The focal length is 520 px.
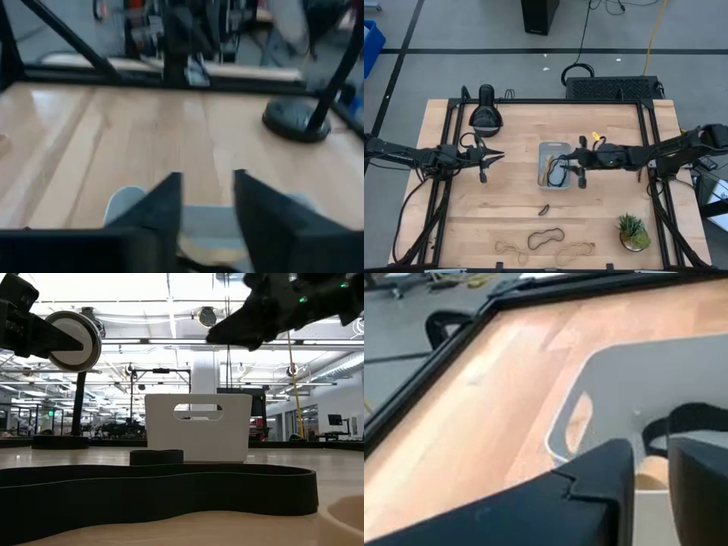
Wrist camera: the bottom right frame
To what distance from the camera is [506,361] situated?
2.026 feet

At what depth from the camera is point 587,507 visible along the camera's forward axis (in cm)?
6.4

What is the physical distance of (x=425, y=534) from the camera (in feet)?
0.181

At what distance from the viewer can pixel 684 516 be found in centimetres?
9.5

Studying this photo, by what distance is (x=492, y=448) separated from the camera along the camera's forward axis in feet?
1.528

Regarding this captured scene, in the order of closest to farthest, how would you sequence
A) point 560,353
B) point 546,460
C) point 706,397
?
point 706,397 → point 546,460 → point 560,353

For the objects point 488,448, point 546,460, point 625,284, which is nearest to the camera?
point 546,460

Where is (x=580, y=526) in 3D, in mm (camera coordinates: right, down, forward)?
(4, 12, 56)

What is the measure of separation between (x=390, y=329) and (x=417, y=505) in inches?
135.58

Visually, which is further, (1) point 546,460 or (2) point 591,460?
(1) point 546,460

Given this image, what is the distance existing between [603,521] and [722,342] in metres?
0.321

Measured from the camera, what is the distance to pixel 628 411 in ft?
1.307

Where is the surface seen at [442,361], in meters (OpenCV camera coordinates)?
(-0.125, -0.061, 0.647)

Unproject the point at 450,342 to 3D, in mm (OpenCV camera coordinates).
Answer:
(-122, -89, 680)

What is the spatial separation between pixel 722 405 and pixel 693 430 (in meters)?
0.029

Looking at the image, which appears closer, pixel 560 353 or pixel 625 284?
pixel 560 353

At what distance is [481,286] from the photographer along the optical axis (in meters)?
3.726

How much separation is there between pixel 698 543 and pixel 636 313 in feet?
1.863

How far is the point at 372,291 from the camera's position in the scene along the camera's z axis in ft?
15.082

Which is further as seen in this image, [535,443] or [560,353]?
[560,353]

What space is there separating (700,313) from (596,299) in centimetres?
17.2

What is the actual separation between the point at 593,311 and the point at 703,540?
603 millimetres

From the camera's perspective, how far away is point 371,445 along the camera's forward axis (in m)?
0.522
